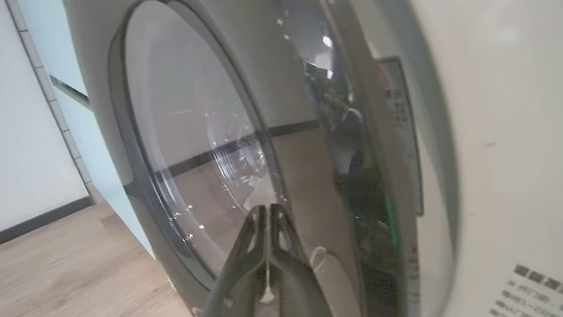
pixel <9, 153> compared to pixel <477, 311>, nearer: pixel <477, 311>
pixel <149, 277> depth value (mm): 755
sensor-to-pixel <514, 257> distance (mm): 106
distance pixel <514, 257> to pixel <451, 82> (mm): 69
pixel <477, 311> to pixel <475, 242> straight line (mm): 35
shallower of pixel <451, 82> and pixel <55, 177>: pixel <451, 82>
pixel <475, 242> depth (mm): 118
